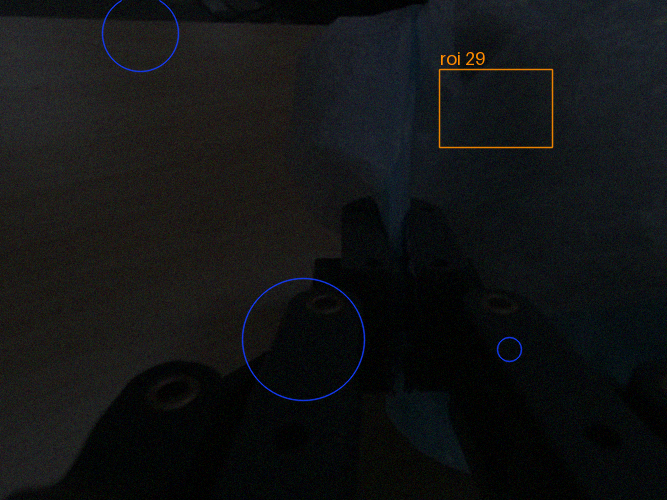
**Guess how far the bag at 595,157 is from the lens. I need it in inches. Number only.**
4.1

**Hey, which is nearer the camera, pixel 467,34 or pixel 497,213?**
pixel 497,213

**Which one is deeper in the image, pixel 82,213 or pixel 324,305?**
pixel 82,213

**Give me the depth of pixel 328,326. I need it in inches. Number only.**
2.7

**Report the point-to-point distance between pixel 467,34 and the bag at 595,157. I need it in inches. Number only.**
2.5

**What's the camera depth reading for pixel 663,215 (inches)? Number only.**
3.8

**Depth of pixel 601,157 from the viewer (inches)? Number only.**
4.1

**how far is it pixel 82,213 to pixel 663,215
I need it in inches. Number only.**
10.7

